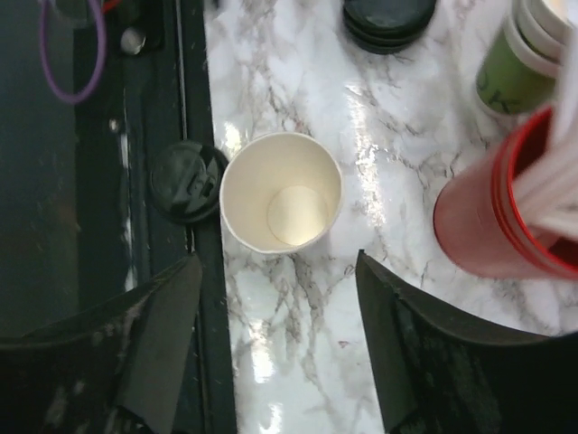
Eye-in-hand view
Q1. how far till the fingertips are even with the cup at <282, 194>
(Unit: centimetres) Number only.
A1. 17.1

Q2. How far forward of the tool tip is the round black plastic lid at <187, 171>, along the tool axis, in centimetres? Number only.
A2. 19.3

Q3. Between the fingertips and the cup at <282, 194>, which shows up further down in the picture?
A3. the fingertips

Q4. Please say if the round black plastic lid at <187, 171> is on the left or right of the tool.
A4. left

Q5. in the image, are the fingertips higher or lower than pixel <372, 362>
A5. higher

